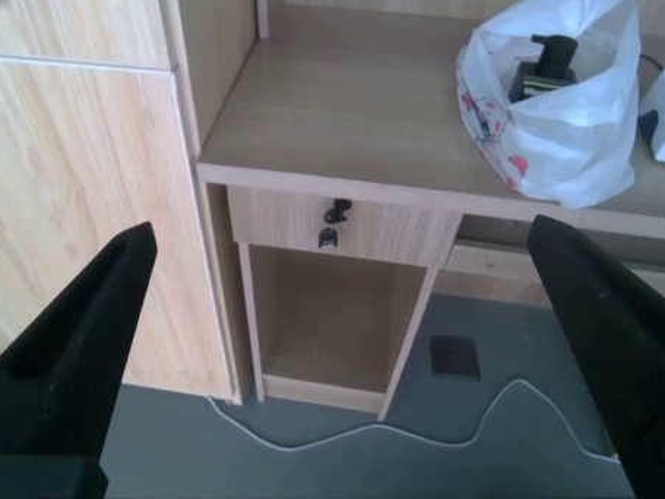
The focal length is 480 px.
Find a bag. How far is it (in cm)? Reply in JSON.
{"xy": [553, 138], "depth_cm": 45.0}
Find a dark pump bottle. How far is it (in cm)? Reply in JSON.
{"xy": [544, 76], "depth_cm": 49.8}
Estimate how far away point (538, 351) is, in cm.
114.1
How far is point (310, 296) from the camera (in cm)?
108.4
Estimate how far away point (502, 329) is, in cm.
117.5
